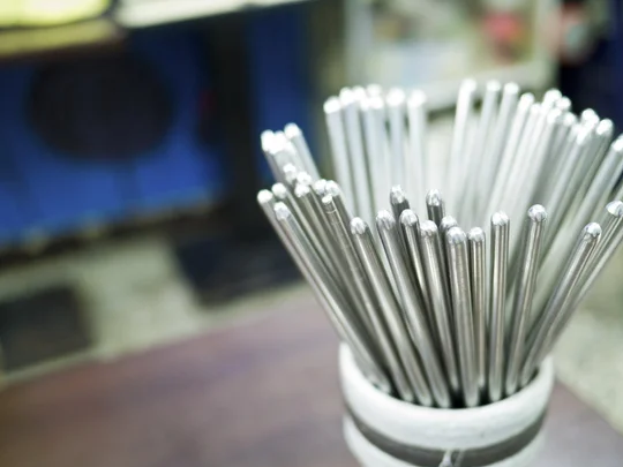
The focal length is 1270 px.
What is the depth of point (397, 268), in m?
0.443
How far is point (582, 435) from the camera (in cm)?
62.0
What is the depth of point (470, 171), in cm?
52.2
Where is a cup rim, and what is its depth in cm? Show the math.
Position in the image: (443, 420)
Edge pixels: (346, 404), (538, 417)
Span in the image = √((538 - 346)² + (417 - 404)²) = 192 px
Physical span ≈ 7.2 cm
Depth = focal length · physical span / span in the image = 1270 · 7.2 / 192 = 47.6 cm
